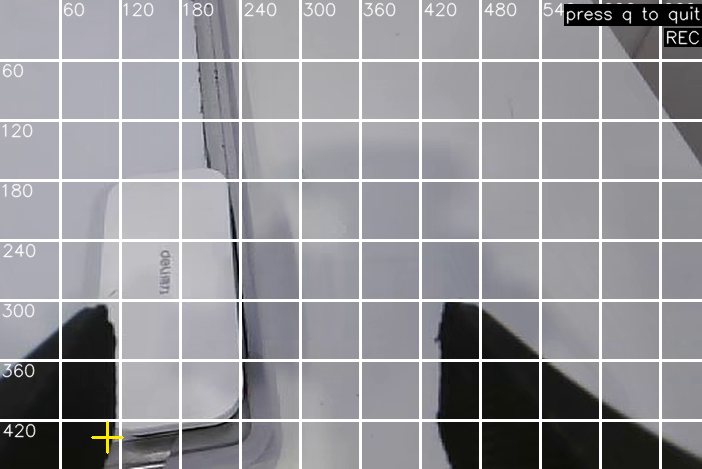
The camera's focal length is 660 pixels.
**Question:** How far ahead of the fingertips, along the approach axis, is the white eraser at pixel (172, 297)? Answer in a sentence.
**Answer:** The axial distance from the jaws to the white eraser at pixel (172, 297) is 5.8 in.

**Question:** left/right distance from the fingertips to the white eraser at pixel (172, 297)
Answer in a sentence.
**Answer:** To line the gripper up with the white eraser at pixel (172, 297), it needs to move 1.6 in left.

